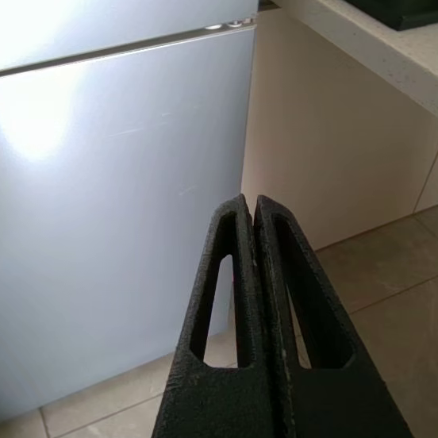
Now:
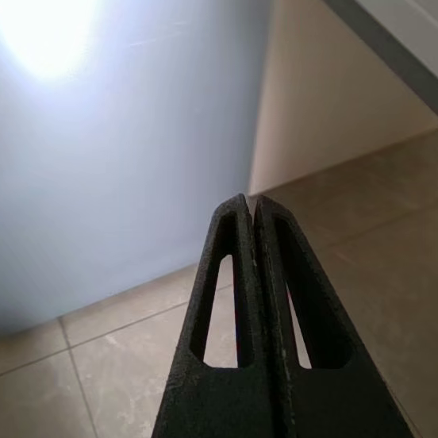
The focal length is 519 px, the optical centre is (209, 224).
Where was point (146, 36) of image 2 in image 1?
[131, 125]
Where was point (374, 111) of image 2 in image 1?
[348, 197]
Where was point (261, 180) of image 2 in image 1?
hidden
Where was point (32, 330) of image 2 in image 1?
[11, 422]
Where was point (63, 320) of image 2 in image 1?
[44, 411]
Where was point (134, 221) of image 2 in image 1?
[118, 304]
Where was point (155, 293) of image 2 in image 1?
[140, 380]
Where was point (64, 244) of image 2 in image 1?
[48, 328]
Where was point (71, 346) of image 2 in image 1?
out of view
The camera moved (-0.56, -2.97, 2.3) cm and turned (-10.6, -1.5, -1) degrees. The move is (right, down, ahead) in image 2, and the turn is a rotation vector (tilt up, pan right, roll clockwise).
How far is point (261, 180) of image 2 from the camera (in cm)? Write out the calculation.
In image 1: hidden, so can't triangulate
Depth ~ 123.9 cm
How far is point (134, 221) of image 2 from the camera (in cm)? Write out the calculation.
In image 1: (118, 304)
Lens distortion: small
Without the rotation = (118, 304) rotated by (10.6, 1.5, 1) degrees = (132, 206)
Shift in y = 206 - 221 = -15 px
Pixels from centre = 206 - 224 = -18 px
Depth = (focal length * move down - pixels from centre * move ahead) / shift = (519 * (-2.97) - (-18) * 2.3) / (-15) = (-1541.43 - (-41.4)) / (-15) = -1500.03 / (-15) = 100.0 cm
